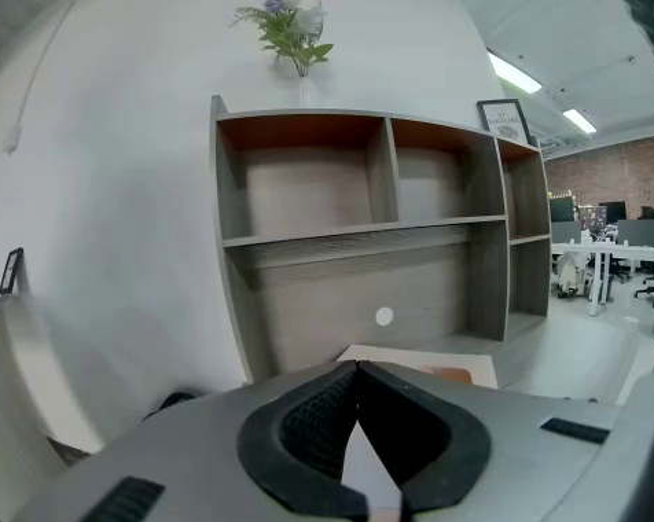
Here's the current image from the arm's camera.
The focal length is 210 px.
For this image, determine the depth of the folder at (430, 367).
The depth is 33.1 centimeters.
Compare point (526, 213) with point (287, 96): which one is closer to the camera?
Point (287, 96), I think.
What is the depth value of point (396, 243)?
It's 49.1 centimeters away.
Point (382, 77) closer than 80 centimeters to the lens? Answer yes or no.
yes
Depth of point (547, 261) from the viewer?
Maybe 46.2 centimeters.
